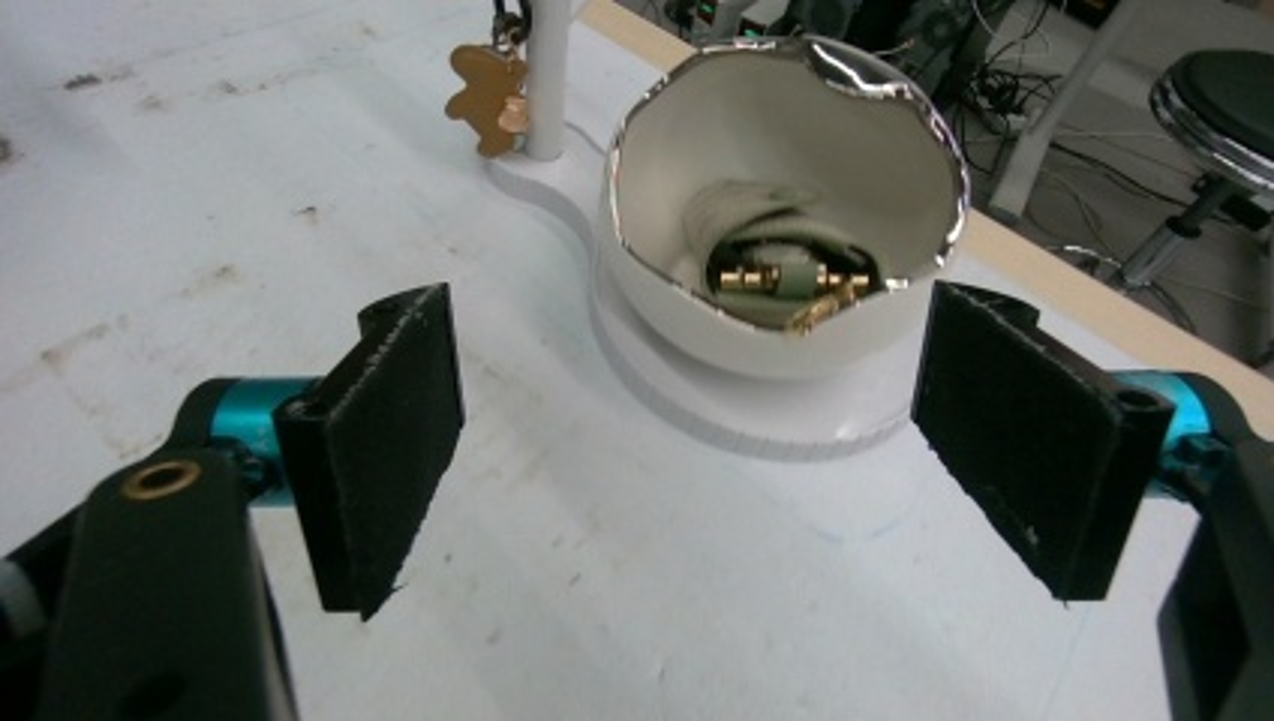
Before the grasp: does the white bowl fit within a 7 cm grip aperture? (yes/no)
No
